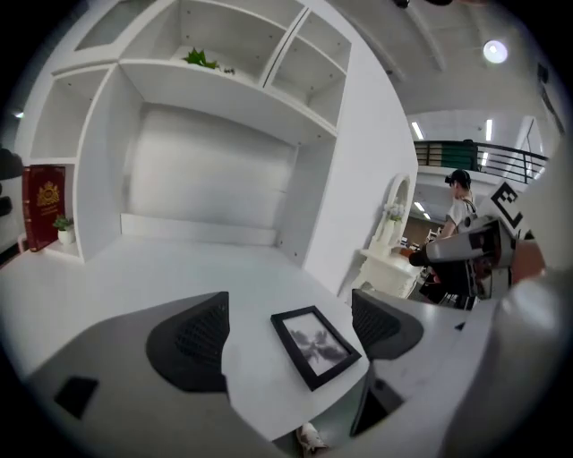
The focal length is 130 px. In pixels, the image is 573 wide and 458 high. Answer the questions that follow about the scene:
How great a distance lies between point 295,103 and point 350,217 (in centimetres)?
78.0

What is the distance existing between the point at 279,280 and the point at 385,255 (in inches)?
41.33

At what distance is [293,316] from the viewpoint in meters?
0.251

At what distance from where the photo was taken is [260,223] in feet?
2.072

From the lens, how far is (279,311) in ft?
0.868

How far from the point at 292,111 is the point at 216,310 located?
1.520 feet

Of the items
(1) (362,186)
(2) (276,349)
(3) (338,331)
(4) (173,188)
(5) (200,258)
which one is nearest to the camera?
(2) (276,349)

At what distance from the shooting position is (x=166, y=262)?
0.942 feet

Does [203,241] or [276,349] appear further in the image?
[203,241]

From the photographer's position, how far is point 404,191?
1239 mm

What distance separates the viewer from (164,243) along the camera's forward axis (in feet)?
1.191

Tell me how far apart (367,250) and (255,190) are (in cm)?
100.7

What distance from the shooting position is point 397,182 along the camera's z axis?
102.0 cm

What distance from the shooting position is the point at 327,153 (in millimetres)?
445

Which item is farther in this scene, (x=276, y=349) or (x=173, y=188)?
(x=173, y=188)

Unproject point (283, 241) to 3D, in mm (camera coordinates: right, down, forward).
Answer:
(-32, 65, 627)

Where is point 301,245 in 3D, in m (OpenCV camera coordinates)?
(0.042, 0.068, 0.517)

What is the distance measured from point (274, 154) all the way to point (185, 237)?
1.682 ft

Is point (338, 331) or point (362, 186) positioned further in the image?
point (362, 186)

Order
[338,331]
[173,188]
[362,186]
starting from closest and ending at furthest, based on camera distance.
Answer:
[338,331]
[173,188]
[362,186]

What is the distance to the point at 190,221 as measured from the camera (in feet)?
1.444

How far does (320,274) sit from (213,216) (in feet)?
2.498

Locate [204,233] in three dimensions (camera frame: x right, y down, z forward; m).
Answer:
(-0.333, 0.019, 0.473)
